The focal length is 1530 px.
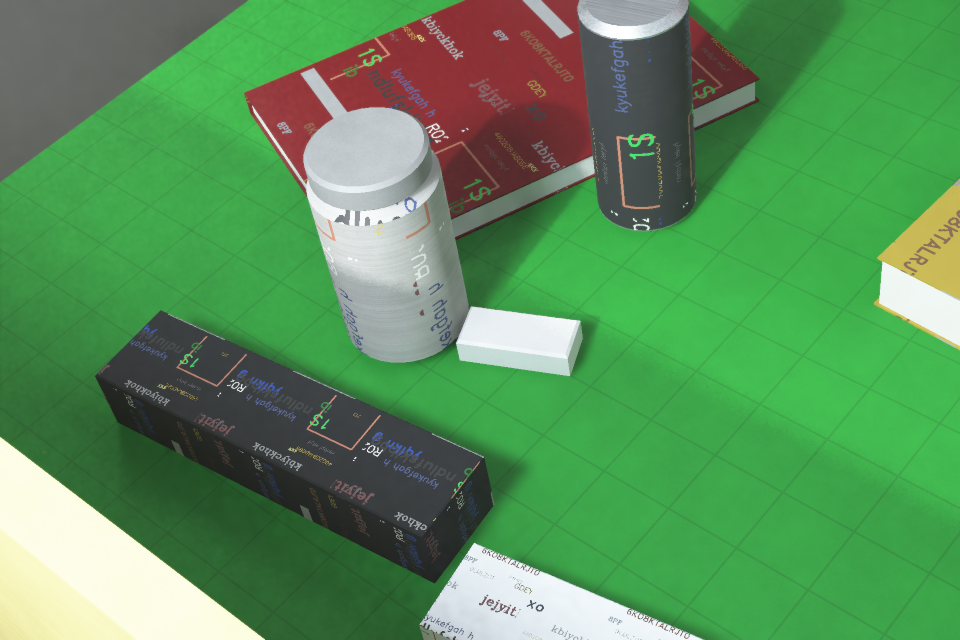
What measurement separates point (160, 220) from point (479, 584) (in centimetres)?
34.1

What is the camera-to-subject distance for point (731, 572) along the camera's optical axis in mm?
663

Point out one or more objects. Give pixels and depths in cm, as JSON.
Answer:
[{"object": "can", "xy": [640, 109], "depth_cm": 74.4}, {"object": "jar", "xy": [386, 233], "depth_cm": 69.8}]

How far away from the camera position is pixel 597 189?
0.810 metres

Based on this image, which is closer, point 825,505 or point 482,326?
point 825,505

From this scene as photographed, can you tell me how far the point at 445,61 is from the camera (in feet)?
2.970

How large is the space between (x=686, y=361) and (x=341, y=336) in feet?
0.583

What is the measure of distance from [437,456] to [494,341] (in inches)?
3.58

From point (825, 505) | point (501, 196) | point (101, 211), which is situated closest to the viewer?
point (825, 505)

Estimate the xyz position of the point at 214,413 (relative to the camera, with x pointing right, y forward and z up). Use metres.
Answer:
(-0.124, 0.714, -0.044)

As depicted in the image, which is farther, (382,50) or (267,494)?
(382,50)

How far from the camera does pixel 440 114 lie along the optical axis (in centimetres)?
87.3

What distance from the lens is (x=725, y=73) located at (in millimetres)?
863

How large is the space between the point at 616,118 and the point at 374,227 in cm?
14.1

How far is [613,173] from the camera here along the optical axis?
782 mm

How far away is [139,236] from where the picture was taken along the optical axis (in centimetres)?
86.2

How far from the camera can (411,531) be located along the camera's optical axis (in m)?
0.654

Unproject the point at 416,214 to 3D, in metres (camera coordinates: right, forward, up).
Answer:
(-0.029, 0.699, 0.048)
